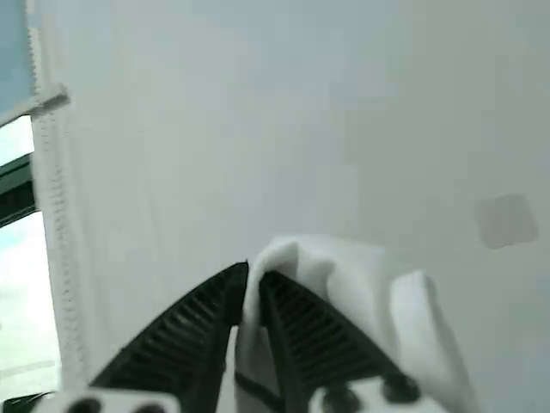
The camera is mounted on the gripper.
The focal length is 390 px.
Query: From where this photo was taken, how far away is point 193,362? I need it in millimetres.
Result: Roughly 90 millimetres
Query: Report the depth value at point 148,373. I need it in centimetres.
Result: Roughly 8 centimetres
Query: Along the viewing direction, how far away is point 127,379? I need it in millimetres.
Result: Roughly 82 millimetres
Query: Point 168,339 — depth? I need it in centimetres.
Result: Roughly 9 centimetres
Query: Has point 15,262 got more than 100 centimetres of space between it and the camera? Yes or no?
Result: No
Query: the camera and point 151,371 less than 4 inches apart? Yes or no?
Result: Yes
